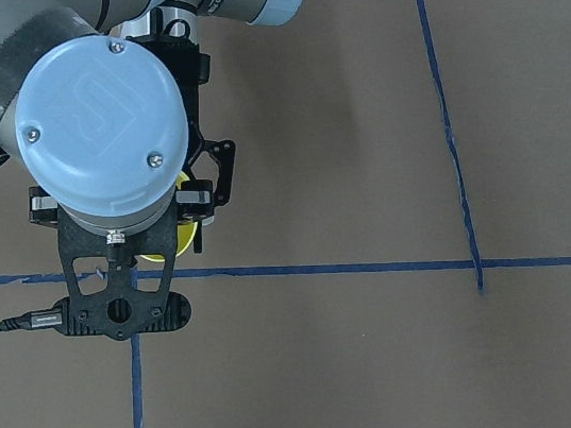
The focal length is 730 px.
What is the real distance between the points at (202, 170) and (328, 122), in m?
0.173
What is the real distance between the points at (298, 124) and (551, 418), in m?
0.434
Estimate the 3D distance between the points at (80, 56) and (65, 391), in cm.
54.4
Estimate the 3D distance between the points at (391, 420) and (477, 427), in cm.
9.3
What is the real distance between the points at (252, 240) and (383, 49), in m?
0.330
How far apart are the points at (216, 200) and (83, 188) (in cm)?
36.3
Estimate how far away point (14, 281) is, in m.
0.821
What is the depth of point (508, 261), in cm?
86.0
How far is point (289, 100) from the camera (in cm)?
93.7
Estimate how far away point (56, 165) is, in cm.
31.0
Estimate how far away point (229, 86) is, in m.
0.944
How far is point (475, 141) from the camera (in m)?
0.926
